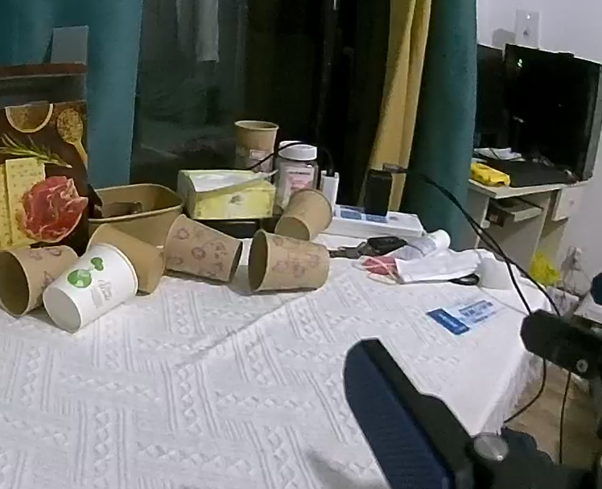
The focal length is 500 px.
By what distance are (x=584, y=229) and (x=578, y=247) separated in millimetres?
86

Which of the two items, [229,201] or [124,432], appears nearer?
[124,432]

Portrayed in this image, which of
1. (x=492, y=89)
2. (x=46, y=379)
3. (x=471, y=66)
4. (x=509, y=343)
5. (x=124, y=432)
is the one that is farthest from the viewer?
(x=492, y=89)

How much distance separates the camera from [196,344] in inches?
19.13

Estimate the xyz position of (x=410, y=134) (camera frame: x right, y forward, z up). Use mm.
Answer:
(294, 1257, 276)

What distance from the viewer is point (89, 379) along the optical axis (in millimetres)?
403

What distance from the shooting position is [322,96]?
4.308 ft

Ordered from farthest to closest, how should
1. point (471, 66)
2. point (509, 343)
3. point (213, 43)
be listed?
point (213, 43)
point (471, 66)
point (509, 343)

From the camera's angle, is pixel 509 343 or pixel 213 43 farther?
pixel 213 43

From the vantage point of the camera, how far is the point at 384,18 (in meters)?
1.170

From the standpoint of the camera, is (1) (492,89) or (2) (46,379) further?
(1) (492,89)

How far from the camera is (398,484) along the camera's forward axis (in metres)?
0.093

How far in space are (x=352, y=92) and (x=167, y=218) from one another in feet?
2.694

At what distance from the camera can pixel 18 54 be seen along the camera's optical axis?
1.757 ft

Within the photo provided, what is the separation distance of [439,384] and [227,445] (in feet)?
0.741

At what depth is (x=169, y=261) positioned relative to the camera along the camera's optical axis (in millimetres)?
585

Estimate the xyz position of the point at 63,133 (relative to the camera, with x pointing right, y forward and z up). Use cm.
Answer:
(-26.2, 50.0, 12.6)

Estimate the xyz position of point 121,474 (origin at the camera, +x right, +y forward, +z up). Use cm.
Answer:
(-12.0, 31.5, -17.0)

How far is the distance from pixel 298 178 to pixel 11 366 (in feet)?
1.810

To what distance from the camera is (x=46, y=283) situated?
45.9 cm

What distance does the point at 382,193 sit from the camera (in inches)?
32.02

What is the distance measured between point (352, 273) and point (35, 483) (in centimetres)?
48.4

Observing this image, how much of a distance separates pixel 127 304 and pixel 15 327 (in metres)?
0.130
